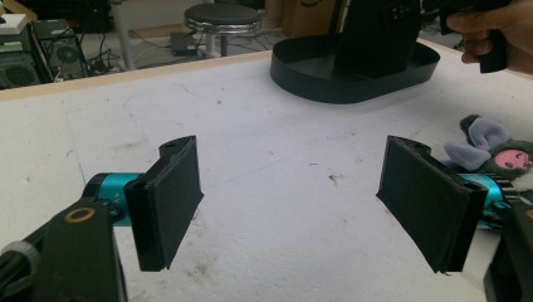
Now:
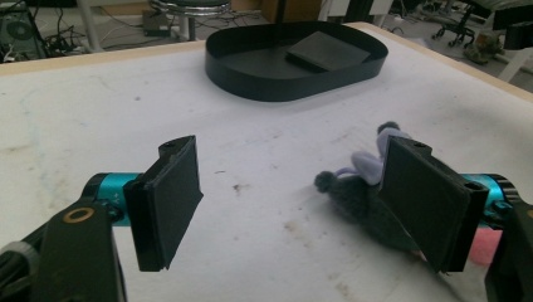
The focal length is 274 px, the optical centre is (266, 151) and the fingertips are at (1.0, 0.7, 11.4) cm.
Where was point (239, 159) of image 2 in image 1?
[326, 153]
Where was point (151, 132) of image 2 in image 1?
[240, 130]
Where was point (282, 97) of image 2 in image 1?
[348, 99]
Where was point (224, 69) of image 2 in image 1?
[293, 74]
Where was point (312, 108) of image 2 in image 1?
[377, 109]
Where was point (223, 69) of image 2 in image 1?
[291, 74]
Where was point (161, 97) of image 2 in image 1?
[239, 101]
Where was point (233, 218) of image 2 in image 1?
[337, 203]
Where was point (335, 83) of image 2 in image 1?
[393, 86]
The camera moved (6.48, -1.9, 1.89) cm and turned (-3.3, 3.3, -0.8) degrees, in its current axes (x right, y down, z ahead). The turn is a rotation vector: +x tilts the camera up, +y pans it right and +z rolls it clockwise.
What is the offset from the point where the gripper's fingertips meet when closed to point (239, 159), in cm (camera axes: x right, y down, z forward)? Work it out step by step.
Same point in image 1: (326, 153)
Lens distortion: small
Without the rotation = (326, 153) rotated by (3.3, -3.3, 0.8) degrees = (310, 138)
Shift in x = 310 − 239 = 71 px
Pixels from centre = 310 − 266 = 44 px
Depth = (focal length × move right − pixels from centre × move ahead) ÷ shift = (274 × 6.48 − 44 × 1.89) ÷ 71 = (1775.52 − 83.16) ÷ 71 = 1692.36 ÷ 71 = 23.8 cm
Right of the camera = (x − centre x) × depth ÷ focal length = (239 − 266) × 23.8 ÷ 274 = -2.3 cm
Down from the camera = (y − centre y) × depth ÷ focal length = (159 − 151) × 23.8 ÷ 274 = 0.7 cm
From the fingertips = (right, down, depth) − fingertips = (-2.3, 0.7, 23.8) − (1.0, 0.7, 11.4) = (-3.3, 0.0, 12.4) cm
Between the fingers? no
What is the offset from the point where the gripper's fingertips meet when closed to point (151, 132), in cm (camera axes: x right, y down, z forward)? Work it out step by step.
Same point in image 1: (240, 130)
Lens distortion: small
Without the rotation = (240, 130) rotated by (3.3, -3.3, 0.8) degrees = (224, 113)
Shift in x = 224 − 151 = 73 px
Pixels from centre = 224 − 266 = -42 px
Depth = (focal length × move right − pixels from centre × move ahead) ÷ shift = (274 × 6.48 − (-42) × 1.89) ÷ 73 = (1775.52 − (-79.38)) ÷ 73 = 1854.9 ÷ 73 = 25.4 cm
Right of the camera = (x − centre x) × depth ÷ focal length = (151 − 266) × 25.4 ÷ 274 = -10.7 cm
Down from the camera = (y − centre y) × depth ÷ focal length = (132 − 151) × 25.4 ÷ 274 = -1.8 cm
From the fingertips = (right, down, depth) − fingertips = (-10.7, -1.8, 25.4) − (1.0, 0.7, 11.4) = (-11.7, -2.5, 14.0) cm
Between the fingers? no
